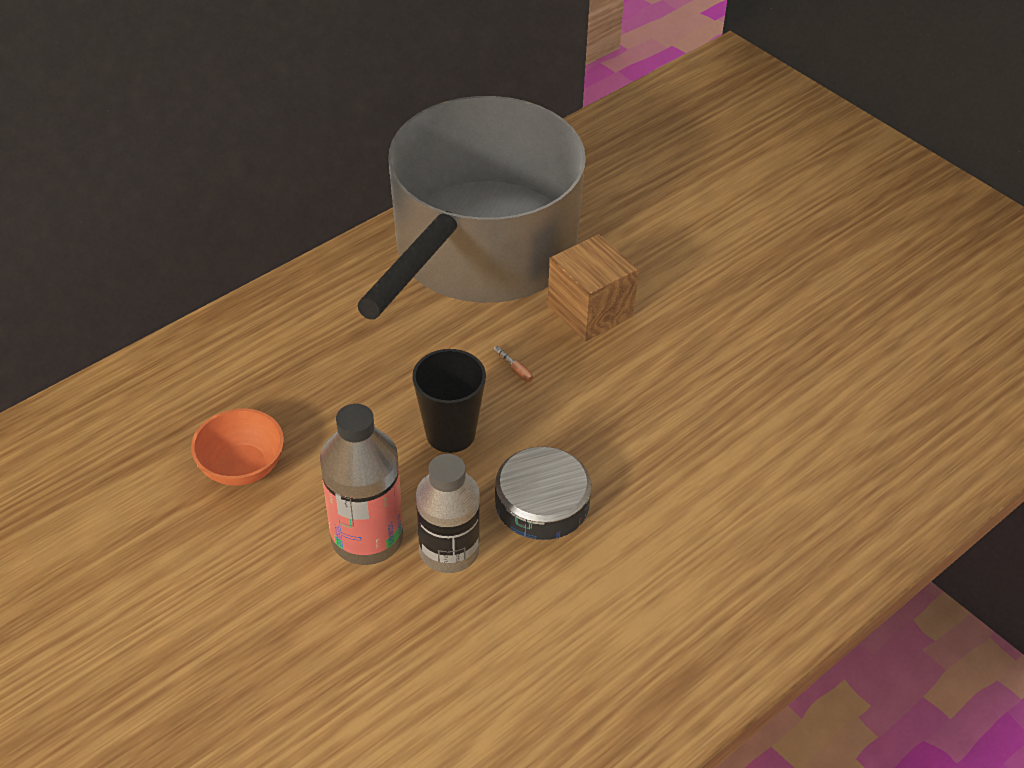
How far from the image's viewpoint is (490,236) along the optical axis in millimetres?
1354

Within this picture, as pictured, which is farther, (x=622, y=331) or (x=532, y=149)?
(x=532, y=149)

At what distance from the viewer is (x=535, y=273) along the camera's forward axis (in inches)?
55.59

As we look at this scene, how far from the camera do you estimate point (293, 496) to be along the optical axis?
49.28 inches

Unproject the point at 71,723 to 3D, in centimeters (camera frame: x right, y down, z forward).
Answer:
(-34.9, 26.9, 109.6)

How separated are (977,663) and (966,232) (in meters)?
0.69

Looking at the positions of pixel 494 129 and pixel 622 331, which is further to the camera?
pixel 494 129

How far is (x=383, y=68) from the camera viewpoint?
178.8cm

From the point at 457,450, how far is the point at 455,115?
1.303 feet

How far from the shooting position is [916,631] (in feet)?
6.35

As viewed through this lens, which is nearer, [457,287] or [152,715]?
[152,715]

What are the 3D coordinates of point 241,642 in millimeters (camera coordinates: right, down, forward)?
(-224, 215, 1148)

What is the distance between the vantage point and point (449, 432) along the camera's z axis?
126.1 cm

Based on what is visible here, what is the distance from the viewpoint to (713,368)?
4.483 feet

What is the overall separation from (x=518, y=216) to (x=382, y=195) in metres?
0.63

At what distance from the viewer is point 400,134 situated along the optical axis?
4.691 feet

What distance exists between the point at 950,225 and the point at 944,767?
0.73 meters
